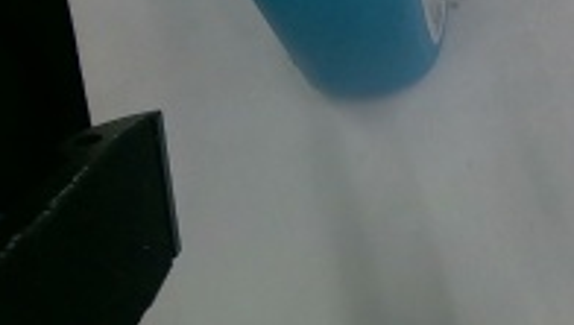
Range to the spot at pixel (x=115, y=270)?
About 8.8 centimeters
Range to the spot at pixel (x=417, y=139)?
About 18.4 centimeters
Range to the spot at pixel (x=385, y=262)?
About 17.9 centimeters
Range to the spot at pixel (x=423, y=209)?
About 17.9 centimeters
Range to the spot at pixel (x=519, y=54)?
About 18.1 centimeters
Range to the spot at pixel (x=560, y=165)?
About 17.0 centimeters
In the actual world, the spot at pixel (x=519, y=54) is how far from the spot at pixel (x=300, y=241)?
About 8.5 centimeters
